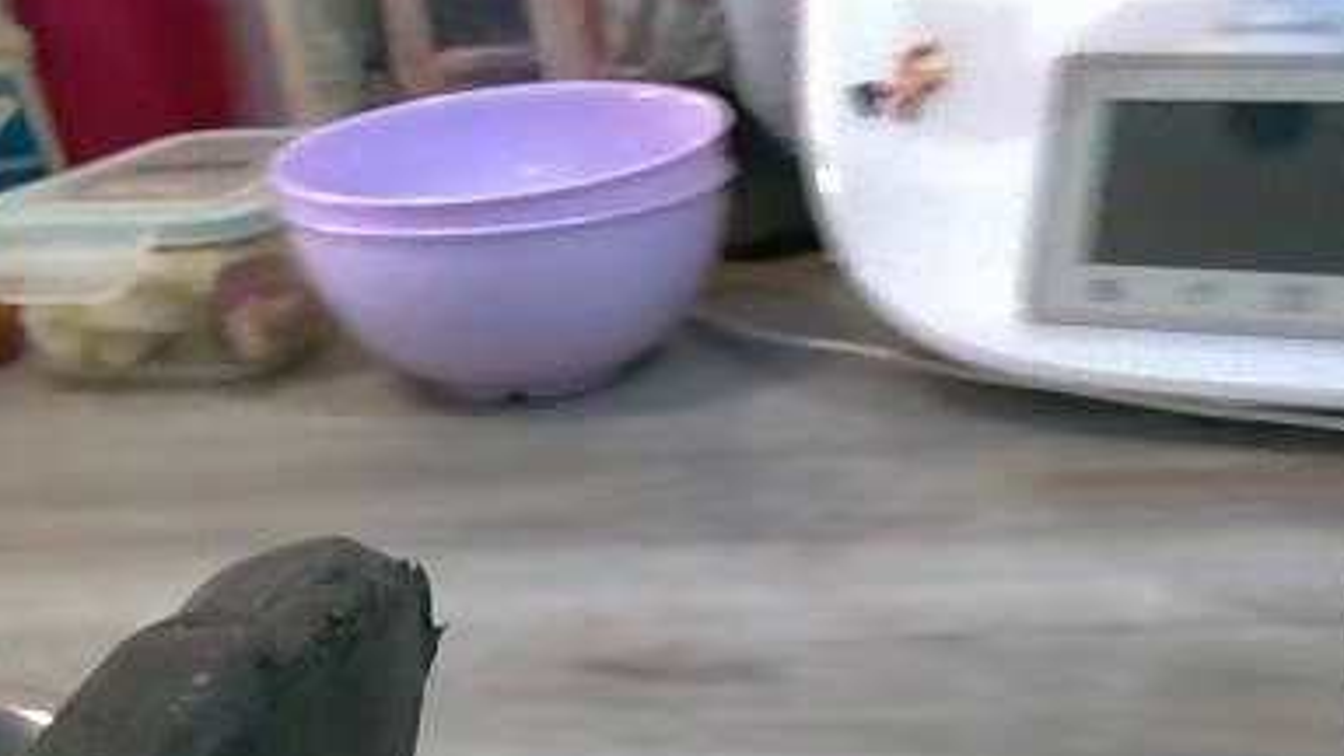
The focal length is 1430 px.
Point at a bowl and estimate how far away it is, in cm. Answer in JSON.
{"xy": [509, 155], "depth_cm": 50.1}
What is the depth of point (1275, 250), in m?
0.38
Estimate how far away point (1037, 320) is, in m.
0.40
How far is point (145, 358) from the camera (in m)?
0.48
